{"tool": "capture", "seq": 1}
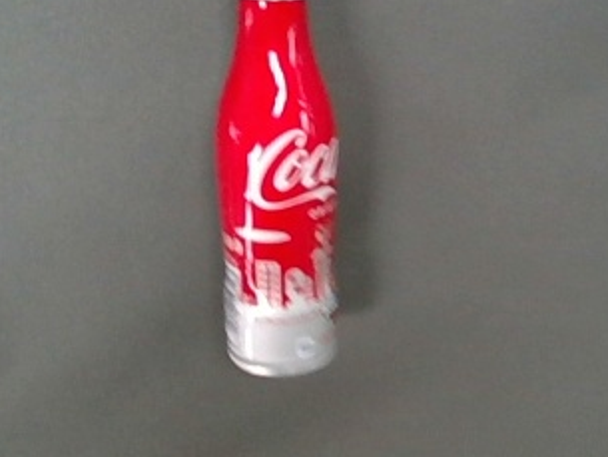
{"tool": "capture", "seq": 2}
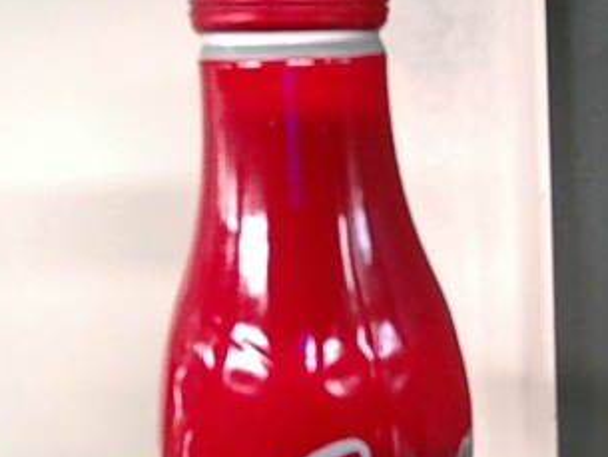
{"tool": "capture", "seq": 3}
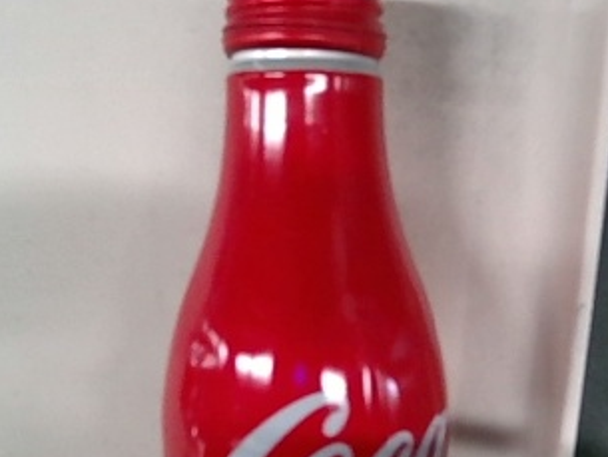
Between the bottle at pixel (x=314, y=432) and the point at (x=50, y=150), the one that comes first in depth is the bottle at pixel (x=314, y=432).
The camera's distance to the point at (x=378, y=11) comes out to 132 millimetres.
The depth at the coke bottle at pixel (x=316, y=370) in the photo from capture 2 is 98 millimetres.
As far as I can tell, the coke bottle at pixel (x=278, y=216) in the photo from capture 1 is 319 millimetres from the camera.
